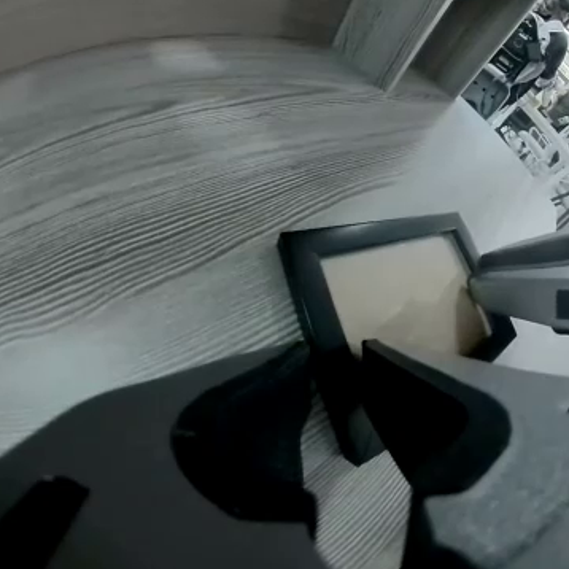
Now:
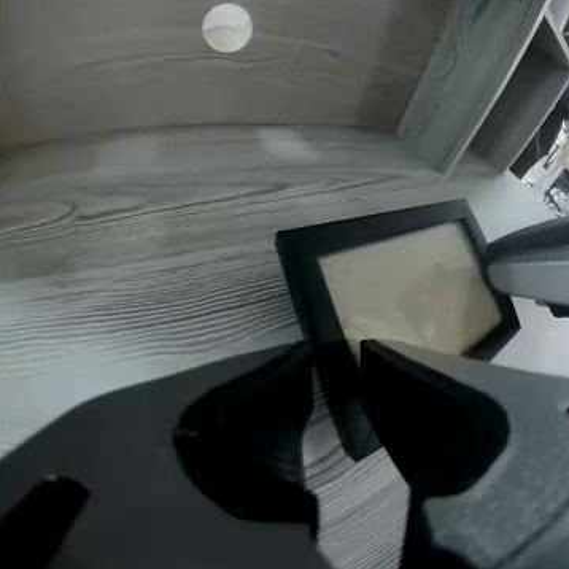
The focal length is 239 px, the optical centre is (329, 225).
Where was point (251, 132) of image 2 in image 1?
[140, 47]
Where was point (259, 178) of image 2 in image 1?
[139, 98]
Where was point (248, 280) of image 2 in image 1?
[105, 230]
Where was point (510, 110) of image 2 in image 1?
[466, 32]
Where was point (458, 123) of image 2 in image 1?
[403, 31]
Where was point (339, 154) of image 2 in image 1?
[252, 65]
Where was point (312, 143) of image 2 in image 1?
[218, 54]
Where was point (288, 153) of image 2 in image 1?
[184, 66]
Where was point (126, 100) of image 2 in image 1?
out of view
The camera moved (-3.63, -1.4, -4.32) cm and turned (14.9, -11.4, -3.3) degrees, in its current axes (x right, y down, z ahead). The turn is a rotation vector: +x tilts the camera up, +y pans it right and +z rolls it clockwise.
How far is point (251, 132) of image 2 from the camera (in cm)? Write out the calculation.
In image 1: (140, 47)
Lens distortion: too large to triangulate
Depth ≈ 28.0 cm
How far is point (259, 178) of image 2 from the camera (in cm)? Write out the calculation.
In image 1: (139, 98)
Lens distortion: too large to triangulate
Depth ≈ 22.7 cm
